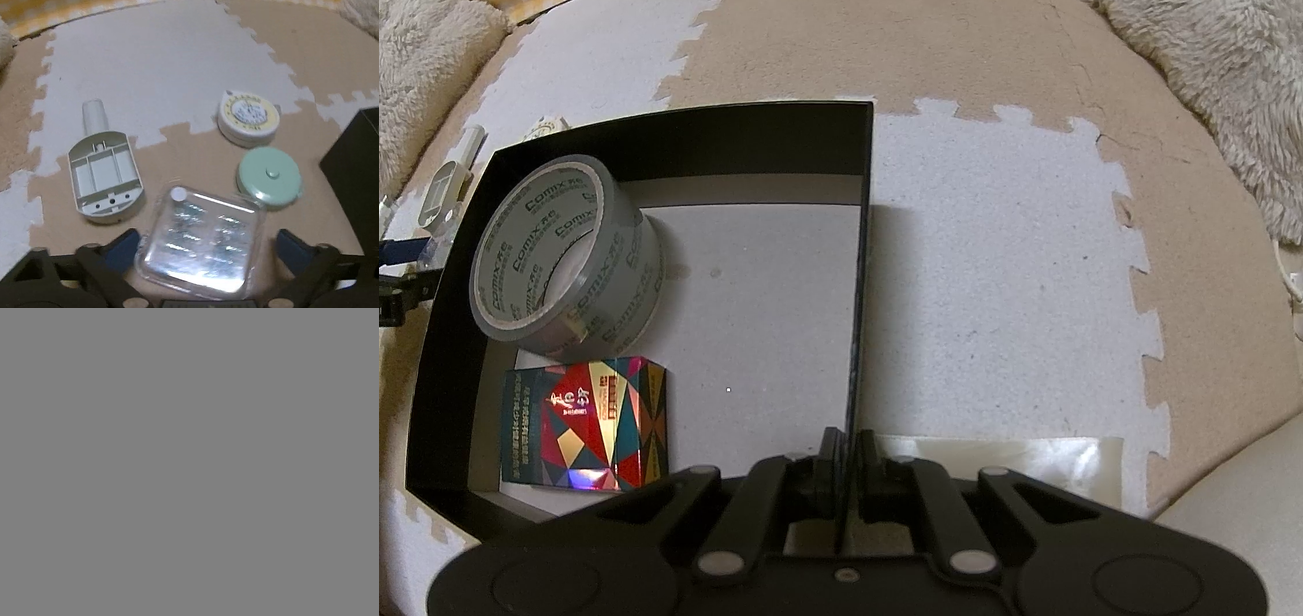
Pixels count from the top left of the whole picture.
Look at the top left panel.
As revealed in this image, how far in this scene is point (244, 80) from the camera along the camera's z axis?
9.66 inches

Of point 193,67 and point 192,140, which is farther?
point 193,67

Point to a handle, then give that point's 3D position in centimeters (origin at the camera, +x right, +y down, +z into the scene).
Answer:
(105,175), at (-5.7, 1.4, 16.0)

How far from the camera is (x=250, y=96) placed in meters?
0.208

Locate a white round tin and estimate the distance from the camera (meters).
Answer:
(248, 118), 0.191 meters

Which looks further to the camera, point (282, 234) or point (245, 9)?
point (245, 9)

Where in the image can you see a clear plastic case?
(203,238)

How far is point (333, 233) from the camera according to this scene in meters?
0.156

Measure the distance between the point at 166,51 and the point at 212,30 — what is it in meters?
0.081

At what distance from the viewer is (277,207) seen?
161 mm

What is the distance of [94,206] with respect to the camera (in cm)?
14.9

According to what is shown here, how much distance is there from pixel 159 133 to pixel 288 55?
0.205 metres

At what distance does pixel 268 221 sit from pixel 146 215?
0.085 meters

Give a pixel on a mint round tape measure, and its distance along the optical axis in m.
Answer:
(270, 177), 0.165 m

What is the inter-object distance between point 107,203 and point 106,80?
143mm

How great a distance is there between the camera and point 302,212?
16.5cm

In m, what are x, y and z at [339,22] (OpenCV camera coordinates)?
(0.308, -0.288, 0.396)

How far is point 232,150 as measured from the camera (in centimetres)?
19.4

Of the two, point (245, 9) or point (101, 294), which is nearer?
point (101, 294)

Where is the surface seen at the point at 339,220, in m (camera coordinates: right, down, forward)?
(0.117, 0.050, 0.162)

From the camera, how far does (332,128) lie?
0.215 m
